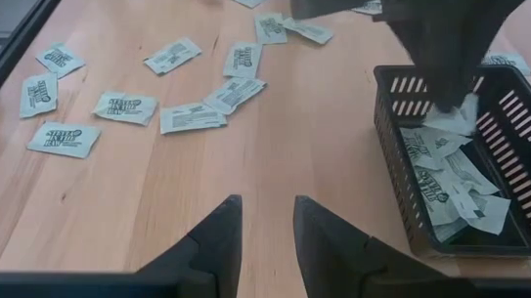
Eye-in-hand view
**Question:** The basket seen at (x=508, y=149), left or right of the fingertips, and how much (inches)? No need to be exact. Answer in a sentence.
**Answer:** I need to move sideways to line up with the basket seen at (x=508, y=149), and the move is 8 inches right.

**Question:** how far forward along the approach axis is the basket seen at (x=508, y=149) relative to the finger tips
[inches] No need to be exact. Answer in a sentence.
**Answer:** The along-axis distance from the fingertips to the basket seen at (x=508, y=149) works out to 6 inches.

